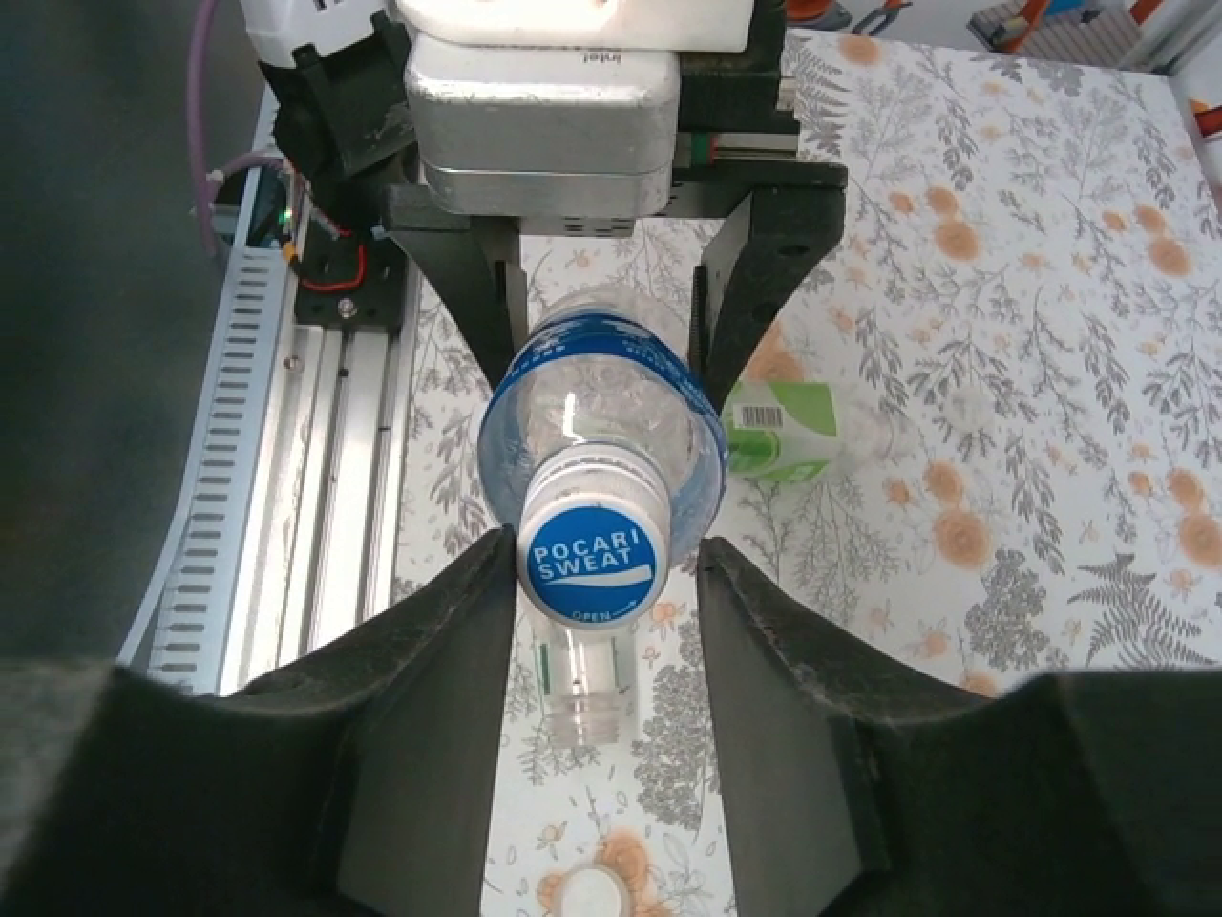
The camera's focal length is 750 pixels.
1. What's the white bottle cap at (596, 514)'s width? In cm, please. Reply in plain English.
2.8 centimetres or so.
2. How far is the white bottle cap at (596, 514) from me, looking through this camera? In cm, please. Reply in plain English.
13.9 centimetres.
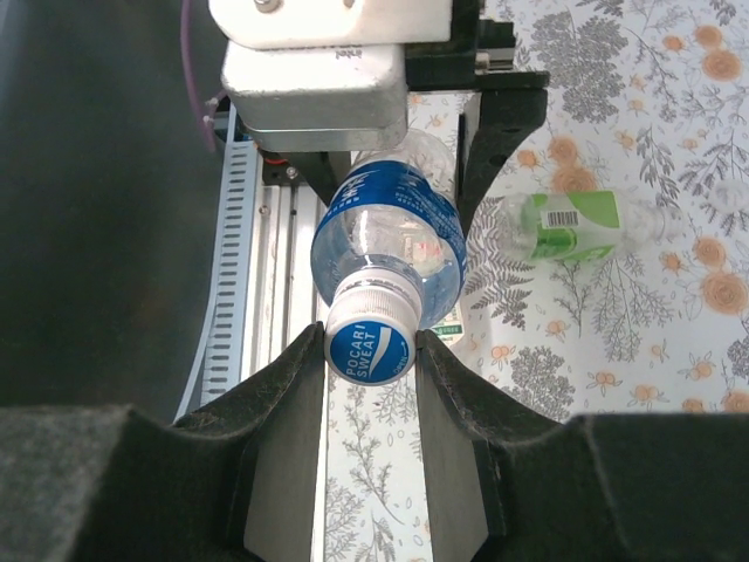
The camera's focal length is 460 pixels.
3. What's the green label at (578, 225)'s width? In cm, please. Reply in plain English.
7.4 centimetres or so.
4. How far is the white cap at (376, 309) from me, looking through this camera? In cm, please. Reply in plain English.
13.7 centimetres.
